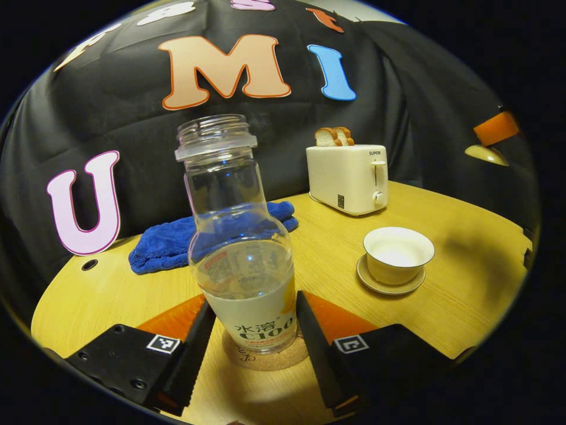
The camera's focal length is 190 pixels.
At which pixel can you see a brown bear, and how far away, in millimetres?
This image doesn't seem to have a brown bear in it.

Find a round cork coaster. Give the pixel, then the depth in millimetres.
x=266, y=358, 112 mm

